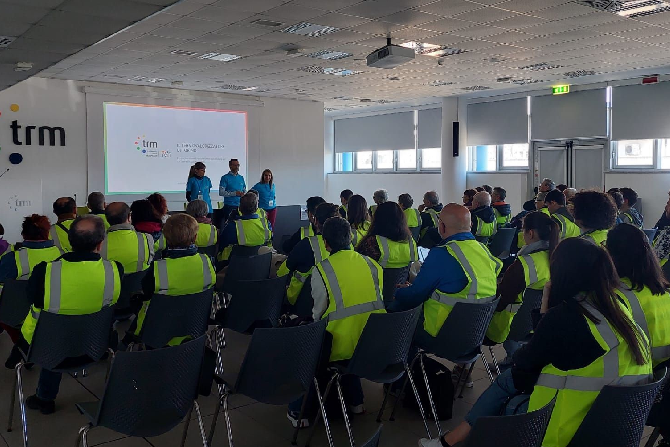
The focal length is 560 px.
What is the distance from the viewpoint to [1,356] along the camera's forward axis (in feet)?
15.0

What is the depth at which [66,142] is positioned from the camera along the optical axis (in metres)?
10.8

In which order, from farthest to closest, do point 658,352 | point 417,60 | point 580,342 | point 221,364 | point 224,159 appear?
point 224,159 > point 417,60 > point 221,364 > point 658,352 > point 580,342

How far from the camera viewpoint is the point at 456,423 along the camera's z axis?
338 cm

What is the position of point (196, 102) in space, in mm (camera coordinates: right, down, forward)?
(-3065, -2670, 12312)

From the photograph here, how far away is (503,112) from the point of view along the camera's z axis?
13359mm

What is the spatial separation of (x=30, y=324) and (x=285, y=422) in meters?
1.58

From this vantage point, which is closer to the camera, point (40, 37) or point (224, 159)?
point (40, 37)

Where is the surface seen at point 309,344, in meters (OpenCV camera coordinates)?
(-0.13, 0.60, 2.78)

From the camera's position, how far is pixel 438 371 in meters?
3.46

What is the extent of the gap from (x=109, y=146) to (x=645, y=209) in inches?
422

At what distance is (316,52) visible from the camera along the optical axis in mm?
8438

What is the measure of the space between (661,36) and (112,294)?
7.67 meters

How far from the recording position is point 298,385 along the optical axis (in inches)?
113

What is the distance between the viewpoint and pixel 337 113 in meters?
17.6

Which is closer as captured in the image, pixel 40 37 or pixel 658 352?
pixel 658 352

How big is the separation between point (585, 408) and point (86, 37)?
5444 mm

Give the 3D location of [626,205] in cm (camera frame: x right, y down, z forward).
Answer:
(348, -21, 666)

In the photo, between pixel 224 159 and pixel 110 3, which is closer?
pixel 110 3

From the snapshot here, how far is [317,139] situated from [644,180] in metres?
7.61

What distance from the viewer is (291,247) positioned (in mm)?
5328

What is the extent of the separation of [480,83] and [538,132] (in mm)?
2052

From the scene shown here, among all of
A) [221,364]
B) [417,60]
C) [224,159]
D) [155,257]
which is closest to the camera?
[221,364]
